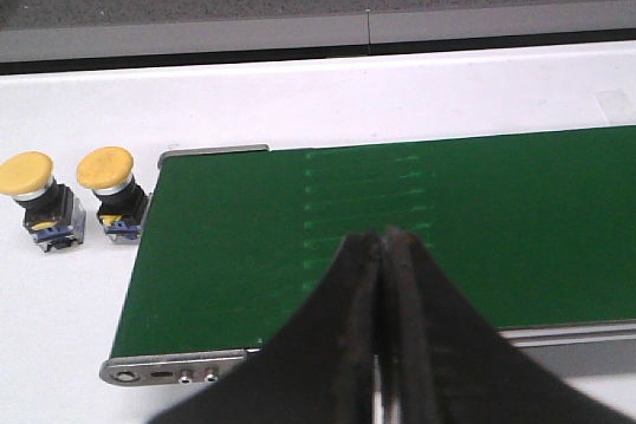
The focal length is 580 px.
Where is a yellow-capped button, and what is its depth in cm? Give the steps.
Pixel: (106, 168)
Edges: (78, 168), (131, 168)
Size in pixels = 131 - 78 = 53 px
Physical size ≈ 3.6 cm
Depth = focal length * physical size / size in pixels = 580 * 3.6 / 53 = 39.4 cm
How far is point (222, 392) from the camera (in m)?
0.063
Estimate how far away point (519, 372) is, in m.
0.069
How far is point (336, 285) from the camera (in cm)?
9.3
